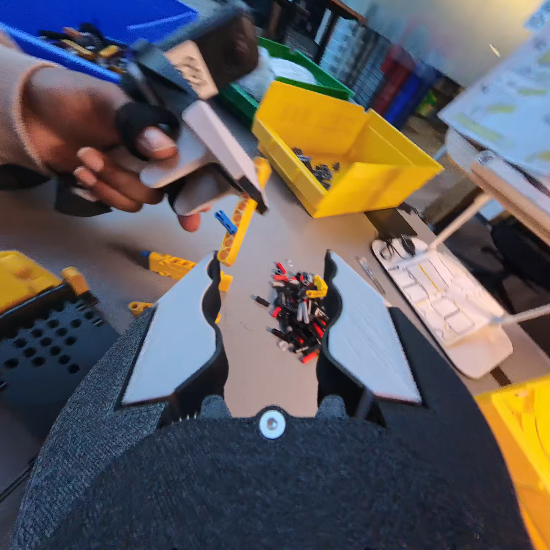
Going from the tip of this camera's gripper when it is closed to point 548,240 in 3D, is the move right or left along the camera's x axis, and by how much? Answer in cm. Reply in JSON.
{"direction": "right", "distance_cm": 27.9}

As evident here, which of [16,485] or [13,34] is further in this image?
[13,34]

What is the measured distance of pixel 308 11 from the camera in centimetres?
343.1

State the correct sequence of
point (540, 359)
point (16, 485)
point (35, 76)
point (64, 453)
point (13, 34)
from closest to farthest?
1. point (64, 453)
2. point (16, 485)
3. point (35, 76)
4. point (13, 34)
5. point (540, 359)

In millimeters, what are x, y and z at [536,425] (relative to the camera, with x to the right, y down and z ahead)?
(303, 175, 267)

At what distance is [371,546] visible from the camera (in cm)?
3.7

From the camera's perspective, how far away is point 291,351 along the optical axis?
0.721ft

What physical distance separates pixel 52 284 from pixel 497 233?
7.064 feet

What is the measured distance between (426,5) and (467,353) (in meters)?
5.330

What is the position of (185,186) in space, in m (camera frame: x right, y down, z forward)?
(-0.070, -0.068, 0.179)

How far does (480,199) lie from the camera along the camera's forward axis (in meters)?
0.294

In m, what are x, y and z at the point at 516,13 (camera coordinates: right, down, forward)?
(2.732, -2.959, 2.606)

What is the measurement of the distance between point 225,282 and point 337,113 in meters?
0.447

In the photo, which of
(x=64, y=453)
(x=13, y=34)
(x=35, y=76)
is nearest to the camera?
(x=64, y=453)

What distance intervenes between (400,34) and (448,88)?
1.148 metres

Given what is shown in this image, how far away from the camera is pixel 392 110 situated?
4.159 m

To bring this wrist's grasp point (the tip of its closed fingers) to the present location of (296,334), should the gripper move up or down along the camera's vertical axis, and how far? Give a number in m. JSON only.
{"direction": "down", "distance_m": 0.073}

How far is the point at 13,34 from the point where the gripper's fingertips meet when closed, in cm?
39.4

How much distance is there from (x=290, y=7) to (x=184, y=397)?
4.468m

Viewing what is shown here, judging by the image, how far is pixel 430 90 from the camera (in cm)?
385.6

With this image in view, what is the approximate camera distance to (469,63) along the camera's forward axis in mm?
3008

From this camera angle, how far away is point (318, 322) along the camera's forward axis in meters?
0.238

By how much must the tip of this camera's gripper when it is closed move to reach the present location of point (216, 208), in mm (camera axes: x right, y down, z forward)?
(-75, -71, 142)

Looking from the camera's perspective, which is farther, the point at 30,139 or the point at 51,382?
the point at 30,139

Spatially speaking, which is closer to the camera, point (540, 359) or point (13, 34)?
point (13, 34)

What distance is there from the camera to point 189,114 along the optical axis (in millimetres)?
131

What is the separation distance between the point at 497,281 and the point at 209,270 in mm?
2155
